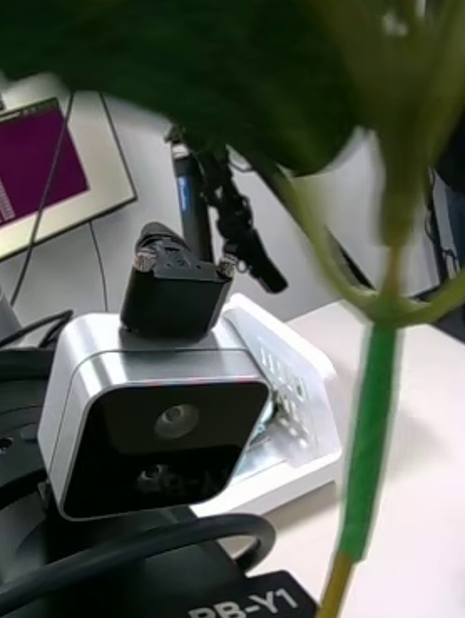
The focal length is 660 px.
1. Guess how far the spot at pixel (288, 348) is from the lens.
About 0.655 meters.
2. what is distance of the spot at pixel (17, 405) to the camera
Depth: 0.233 meters.
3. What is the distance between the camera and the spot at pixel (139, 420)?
The camera is 0.131 meters from the spot at pixel (139, 420).
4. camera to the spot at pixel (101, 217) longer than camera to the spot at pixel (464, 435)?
yes
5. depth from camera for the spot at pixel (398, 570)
The spot at pixel (398, 570) sits about 0.501 meters away.
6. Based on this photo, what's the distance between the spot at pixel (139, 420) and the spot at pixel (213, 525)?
Estimated: 0.047 meters.
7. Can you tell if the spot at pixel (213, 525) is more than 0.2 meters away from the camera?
no
